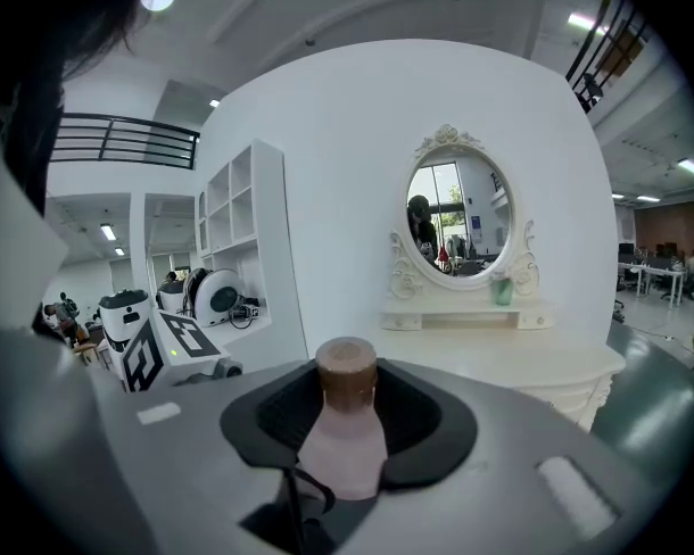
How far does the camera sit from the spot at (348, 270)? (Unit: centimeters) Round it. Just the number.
92

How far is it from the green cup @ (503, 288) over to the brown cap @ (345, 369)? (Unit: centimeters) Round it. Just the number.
71

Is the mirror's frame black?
No, the mirror's frame is a creamy white.

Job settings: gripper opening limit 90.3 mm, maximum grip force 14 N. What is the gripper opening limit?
The gripper opening limit is 90.3 mm.

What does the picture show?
A wide-angle view of a bright indoor space with a white vanity and oval mirror, white shelves, and a pale pink bottle with a brown cap in the foreground.

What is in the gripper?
The gripper has a pale pink bottle with a brown cap between its black fingers.

